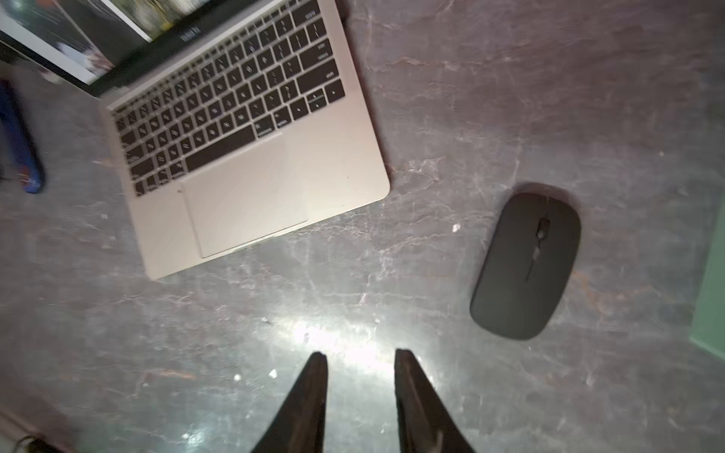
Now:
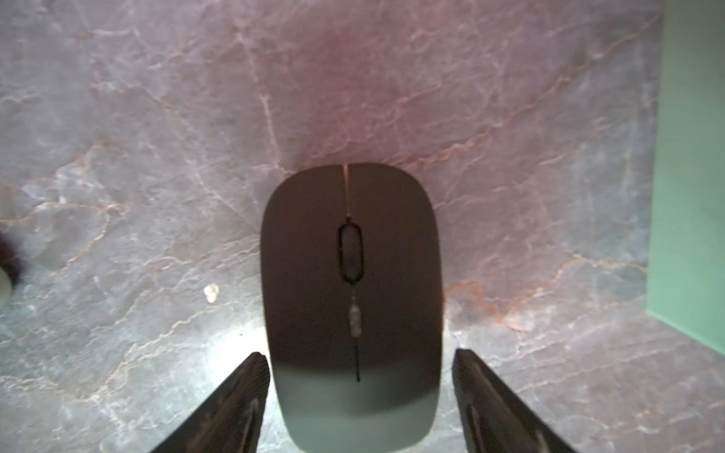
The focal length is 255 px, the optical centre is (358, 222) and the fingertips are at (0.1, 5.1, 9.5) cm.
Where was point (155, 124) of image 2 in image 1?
[470, 156]
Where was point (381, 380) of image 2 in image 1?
[536, 284]
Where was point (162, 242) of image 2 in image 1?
[447, 199]
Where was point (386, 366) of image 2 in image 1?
[541, 279]
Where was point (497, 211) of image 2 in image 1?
[609, 245]
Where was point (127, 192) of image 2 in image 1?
[445, 175]
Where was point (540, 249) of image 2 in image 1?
[628, 273]
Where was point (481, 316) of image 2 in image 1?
[583, 295]
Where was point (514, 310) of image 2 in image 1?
[603, 301]
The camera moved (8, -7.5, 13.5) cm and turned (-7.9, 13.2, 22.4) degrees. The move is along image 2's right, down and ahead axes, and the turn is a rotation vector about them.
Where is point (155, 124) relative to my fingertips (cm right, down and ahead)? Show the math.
In image 1: (470, 156)
Lens distortion: small
Without the rotation = (470, 156) rotated by (7.9, -13.2, -22.4) degrees = (371, 96)
Disparity in x = 371 - 155 = 216 px
Pixels from centre = 371 - 358 = 13 px
Depth = (focal length × move right - pixels from centre × move ahead) / disparity = (255 × 8 - 13 × 13.5) / 216 = (2040 - 175.5) / 216 = 1864.5 / 216 = 8.6 cm
Right of the camera ≈ -6.9 cm
Down from the camera ≈ -3.1 cm
From the fingertips = (right, down, depth) - fingertips = (-6.9, -3.1, 8.6) - (0.1, 5.1, 9.5) = (-7.0, -8.2, -0.9) cm
Would the fingertips close on that exact spot? no
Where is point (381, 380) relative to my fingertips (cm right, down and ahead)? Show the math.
In image 1: (536, 284)
Lens distortion: small
Without the rotation = (536, 284) rotated by (7.9, -13.2, -22.4) degrees = (462, 191)
Disparity in y = 191 - 380 = -189 px
Pixels from centre = 191 - 222 = -31 px
Depth = (focal length × move down - pixels from centre × move ahead) / disparity = (255 × (-7.5) - (-31) × 13.5) / (-189) = (-1912.5 - (-418.5)) / (-189) = -1494 / (-189) = 7.9 cm
Right of the camera ≈ 0.7 cm
Down from the camera ≈ 4.6 cm
From the fingertips = (right, down, depth) - fingertips = (0.7, 4.6, 7.9) - (0.1, 5.1, 9.5) = (0.6, -0.5, -1.6) cm
Would the fingertips close on that exact spot? maybe
